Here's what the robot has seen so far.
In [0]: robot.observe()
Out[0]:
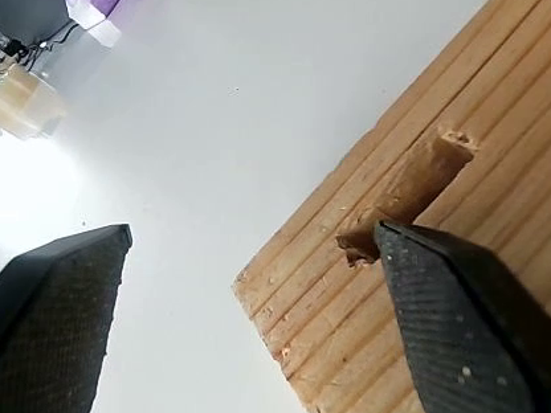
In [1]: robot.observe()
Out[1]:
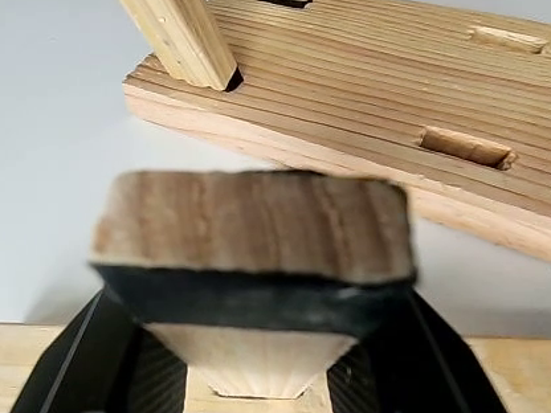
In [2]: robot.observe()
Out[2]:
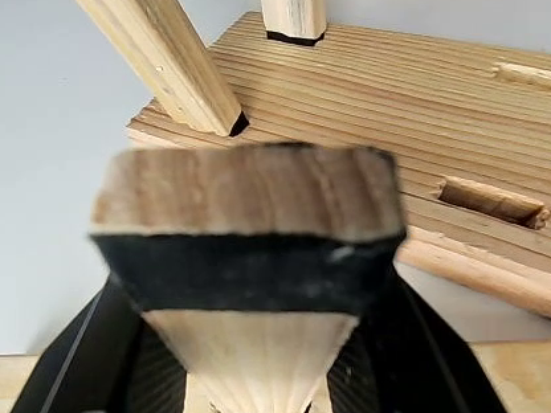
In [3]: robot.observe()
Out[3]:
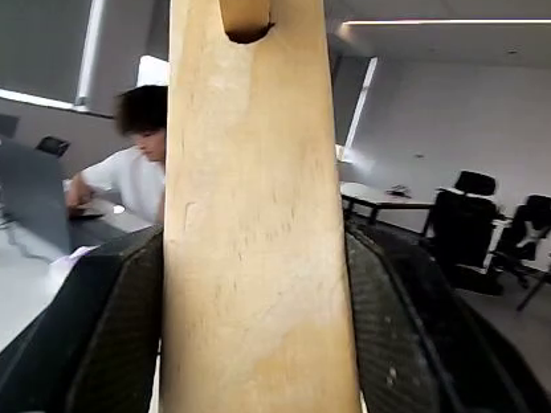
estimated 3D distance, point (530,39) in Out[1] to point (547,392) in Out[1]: 0.185 meters
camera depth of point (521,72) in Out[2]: 0.214 meters
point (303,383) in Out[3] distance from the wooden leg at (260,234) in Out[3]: 0.030 meters
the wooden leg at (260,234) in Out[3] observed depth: 0.083 meters
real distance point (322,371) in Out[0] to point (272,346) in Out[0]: 0.017 meters
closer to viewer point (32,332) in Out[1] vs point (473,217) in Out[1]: point (32,332) in Out[1]
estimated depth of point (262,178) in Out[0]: 0.169 meters
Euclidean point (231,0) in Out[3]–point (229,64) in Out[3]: 0.014 meters
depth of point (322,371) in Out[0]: 0.103 meters
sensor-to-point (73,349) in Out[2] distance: 0.061 meters
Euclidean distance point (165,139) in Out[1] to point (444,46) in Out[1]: 0.165 meters
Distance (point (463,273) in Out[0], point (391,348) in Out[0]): 0.037 meters
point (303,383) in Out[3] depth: 0.079 meters
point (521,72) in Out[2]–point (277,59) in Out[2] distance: 0.126 meters
